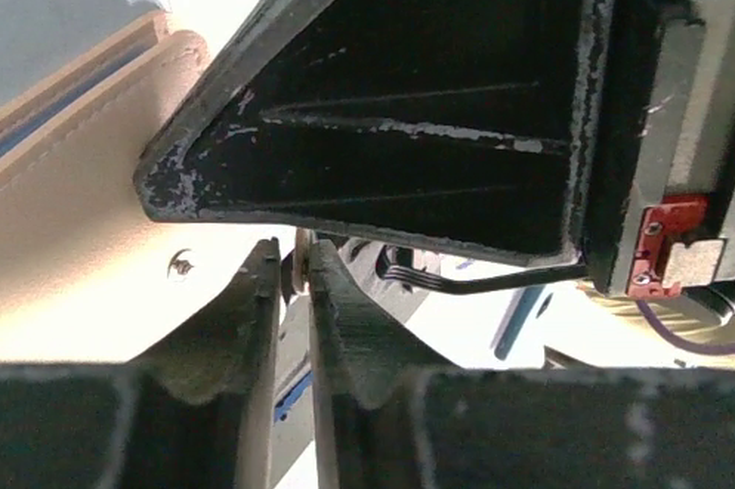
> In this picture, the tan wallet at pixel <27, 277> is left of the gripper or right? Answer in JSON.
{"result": "left"}
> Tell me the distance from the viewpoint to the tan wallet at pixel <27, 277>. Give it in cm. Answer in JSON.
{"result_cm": 11.8}
